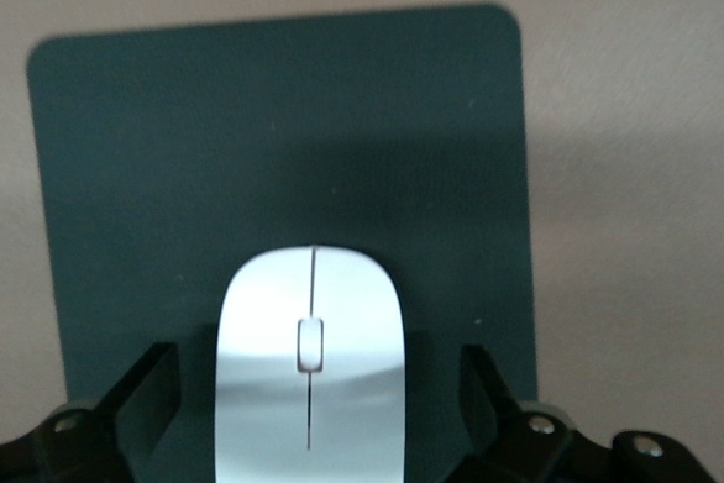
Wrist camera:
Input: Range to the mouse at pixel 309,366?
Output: about 14.2 centimetres
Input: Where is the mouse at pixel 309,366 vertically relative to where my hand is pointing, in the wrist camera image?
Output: up by 1.3 centimetres
